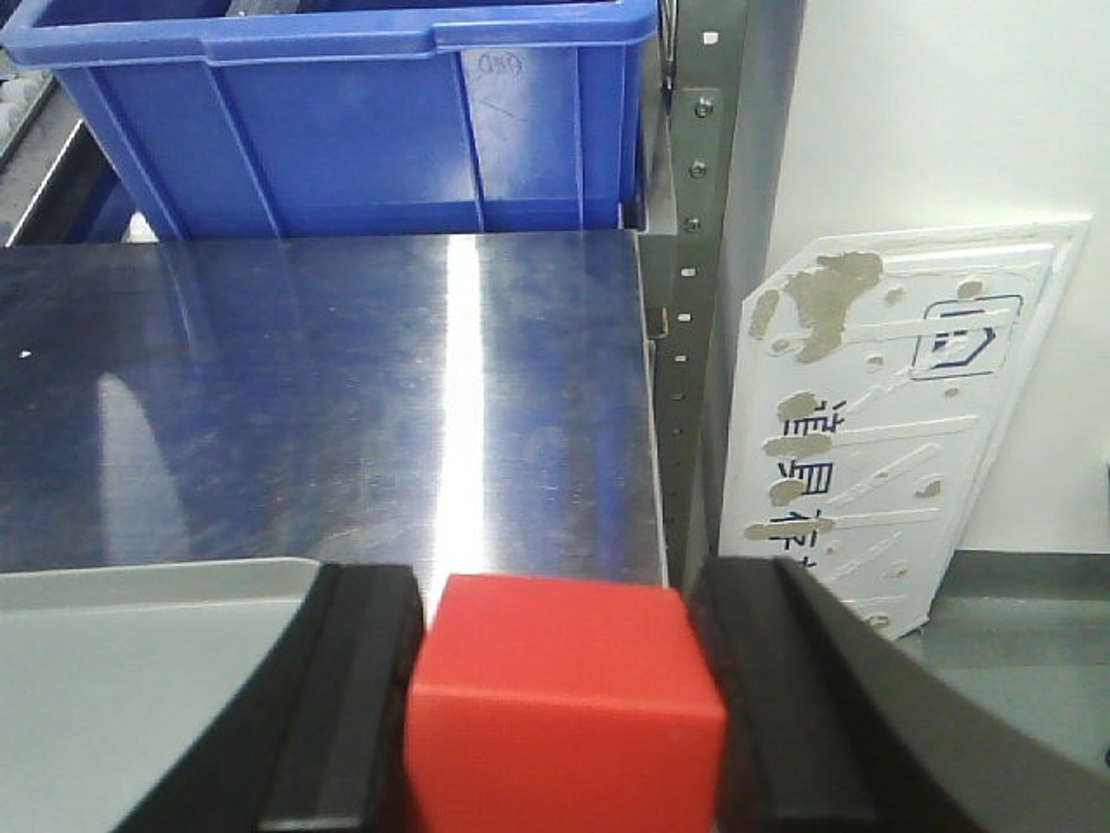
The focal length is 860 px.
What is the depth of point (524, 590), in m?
0.11
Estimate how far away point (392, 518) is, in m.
0.40
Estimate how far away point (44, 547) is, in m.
0.39
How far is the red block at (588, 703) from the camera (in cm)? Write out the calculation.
Real size ≈ 3.2 cm
Edges: (408, 703), (722, 703)
Size in pixels = 722 - 408 = 314 px
Depth = focal length × real size / size in pixels = 860 × 3.2 / 314 = 8.8 cm
